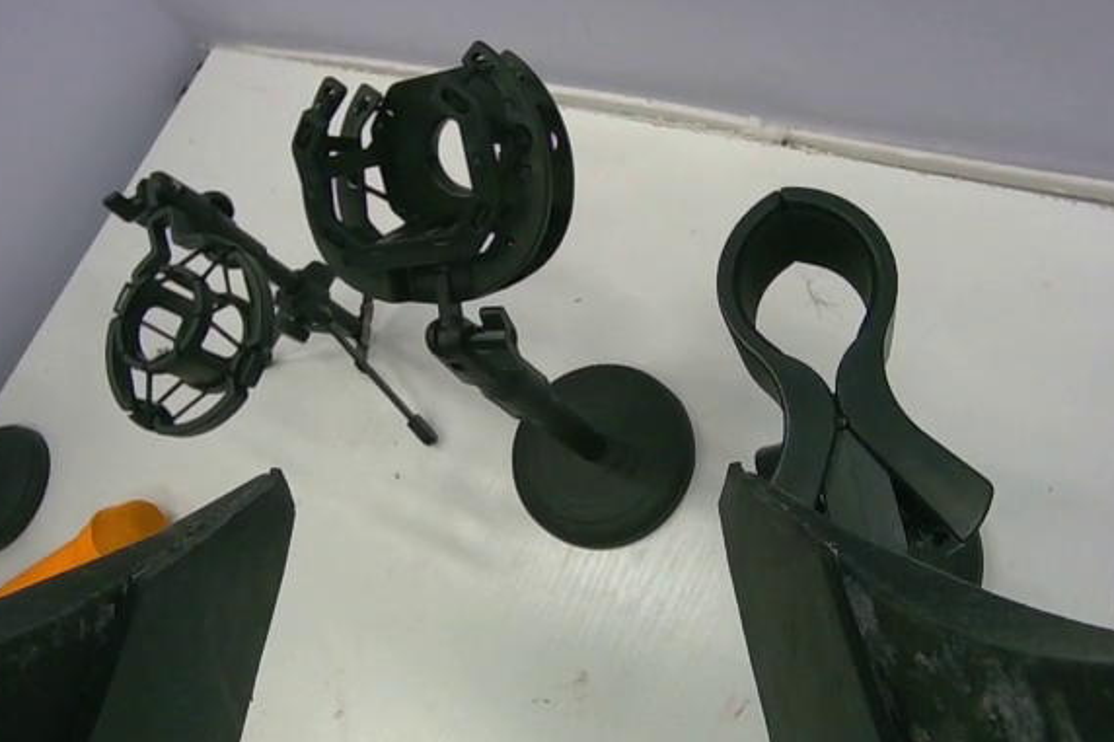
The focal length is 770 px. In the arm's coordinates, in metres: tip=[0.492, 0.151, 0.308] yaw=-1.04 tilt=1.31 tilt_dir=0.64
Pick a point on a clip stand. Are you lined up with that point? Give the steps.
Clip stand: at (824, 349)
Going straight down, the gripper lands at: (734, 639)
Gap right in the image ≈ 0.068 m
Gap up in the image ≈ 0.151 m
Image right, in the arm's axes = (cos(yaw), sin(yaw)) = (cos(-1.04), sin(-1.04)) = (0.506, -0.862)
Image up, in the arm's axes = (-sin(yaw), cos(yaw)) = (0.862, 0.506)
Move = gap right * image right + gap up * image up = 0.068 * (0.506, -0.862) + 0.151 * (0.862, 0.506) = (0.165, 0.018) m
New position = tip + move = (0.492, 0.151) + (0.165, 0.018) = (0.657, 0.169) m
Length of the move = sqrt(0.165^2 + 0.018^2) = 0.166 m
Lined up (within 0.02 m)? 0.166 >= 0.02, so no
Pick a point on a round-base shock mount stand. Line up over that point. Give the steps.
Round-base shock mount stand: at (445, 182)
Going straight down, the gripper lands at: (734, 639)
Gap right in the image ≈ -0.071 m
Gap up in the image ≈ 0.168 m
Image right, in the arm's axes = (cos(yaw), sin(yaw)) = (cos(-1.04), sin(-1.04)) = (0.506, -0.862)
Image up, in the arm's axes = (-sin(yaw), cos(yaw)) = (0.862, 0.506)
Move = gap right * image right + gap up * image up = -0.071 * (0.506, -0.862) + 0.168 * (0.862, 0.506) = (0.109, 0.146) m
New position = tip + move = (0.492, 0.151) + (0.109, 0.146) = (0.601, 0.297) m
Length of the move = sqrt(0.109^2 + 0.146^2) = 0.182 m
Already lined up (within 0.02 m)? 0.182 >= 0.02, so no
